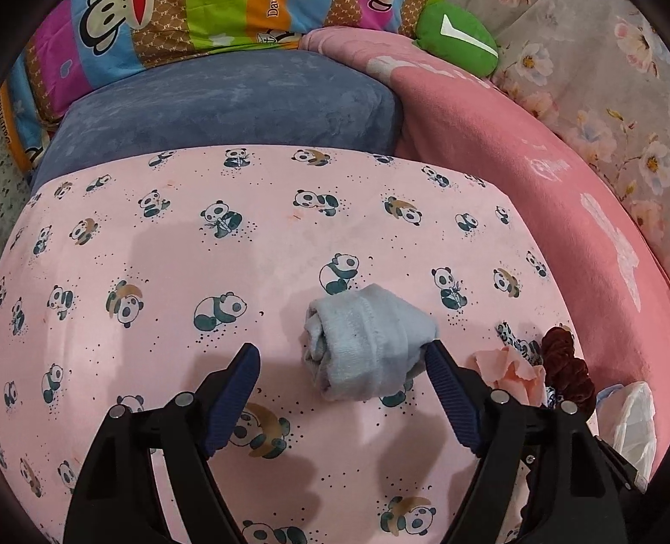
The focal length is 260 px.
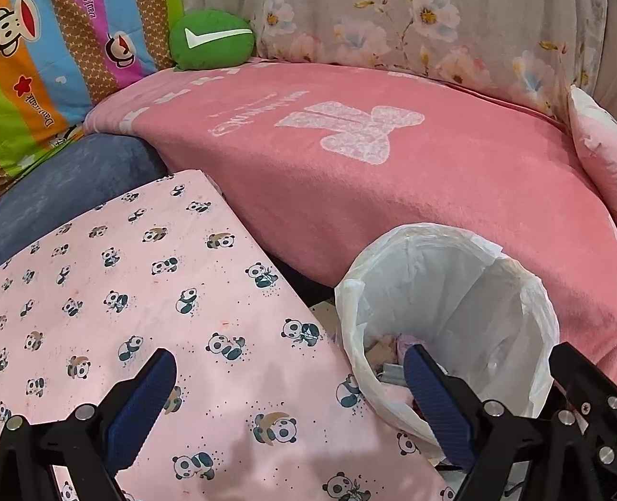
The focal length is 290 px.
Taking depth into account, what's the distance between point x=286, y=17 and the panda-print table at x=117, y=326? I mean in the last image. 1.097 metres
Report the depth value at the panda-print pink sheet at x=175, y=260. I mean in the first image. 0.152 metres
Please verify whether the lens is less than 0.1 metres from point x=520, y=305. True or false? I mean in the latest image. false
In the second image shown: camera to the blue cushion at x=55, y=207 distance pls 0.480 metres
